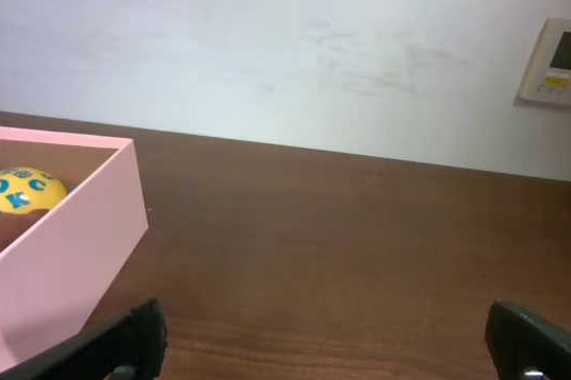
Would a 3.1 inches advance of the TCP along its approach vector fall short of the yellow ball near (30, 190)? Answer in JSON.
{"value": true}
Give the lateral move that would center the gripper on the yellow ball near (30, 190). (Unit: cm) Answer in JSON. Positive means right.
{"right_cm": -25.5}
